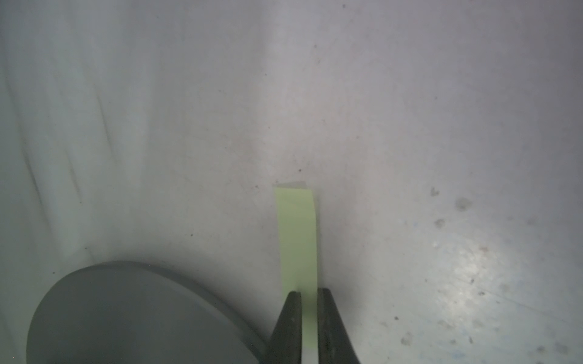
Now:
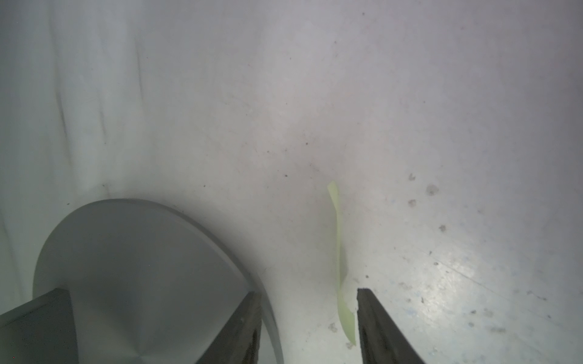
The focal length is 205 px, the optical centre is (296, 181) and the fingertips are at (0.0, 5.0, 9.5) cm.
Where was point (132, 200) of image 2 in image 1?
[114, 264]
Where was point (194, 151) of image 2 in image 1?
[175, 198]
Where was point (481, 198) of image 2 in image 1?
[526, 207]
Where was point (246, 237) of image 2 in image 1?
[245, 287]
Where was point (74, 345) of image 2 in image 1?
out of view
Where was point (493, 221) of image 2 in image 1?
[548, 233]
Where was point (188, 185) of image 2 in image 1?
[174, 237]
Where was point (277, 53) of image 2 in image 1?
[249, 71]
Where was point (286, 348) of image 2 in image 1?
out of view
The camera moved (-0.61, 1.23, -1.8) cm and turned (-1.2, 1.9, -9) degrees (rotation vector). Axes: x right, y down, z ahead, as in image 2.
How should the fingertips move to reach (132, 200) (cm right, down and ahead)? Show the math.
In image 1: (114, 264)
Lens distortion: small
Without the rotation = (114, 264) rotated by (1.2, -1.9, 9) degrees = (92, 231)
Shift in x = 92 - 132 = -40 px
Pixels from centre = 92 - 296 = -204 px
Depth = (focal length × move right - pixels from centre × move ahead) / shift = (205 × (-0.61) - (-204) × (-1.8)) / (-40) = (-125.05 - 367.2) / (-40) = -492.25 / (-40) = 12.3 cm
Right of the camera = (x - centre x) × depth / focal length = (132 - 296) × 12.3 / 205 = -9.8 cm
Down from the camera = (y - centre y) × depth / focal length = (200 - 181) × 12.3 / 205 = 1.1 cm
Offset = (right, down, depth) - fingertips = (-9.8, 1.1, 12.3) - (0.0, 5.0, 9.5) = (-9.8, -3.9, 2.8) cm
Is that point where the fingertips would close? no
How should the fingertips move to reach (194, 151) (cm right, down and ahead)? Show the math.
In image 1: (175, 198)
Lens distortion: small
Without the rotation = (175, 198) rotated by (1.2, -1.9, 9) degrees = (165, 174)
Shift in x = 165 - 194 = -29 px
Pixels from centre = 165 - 296 = -131 px
Depth = (focal length × move right - pixels from centre × move ahead) / shift = (205 × (-0.61) - (-131) × (-1.8)) / (-29) = (-125.05 - 235.8) / (-29) = -360.85 / (-29) = 12.4 cm
Right of the camera = (x - centre x) × depth / focal length = (194 - 296) × 12.4 / 205 = -6.2 cm
Down from the camera = (y - centre y) × depth / focal length = (151 - 181) × 12.4 / 205 = -1.8 cm
Offset = (right, down, depth) - fingertips = (-6.2, -1.8, 12.4) - (0.0, 5.0, 9.5) = (-6.2, -6.8, 2.9) cm
Is that point where the fingertips would close? no
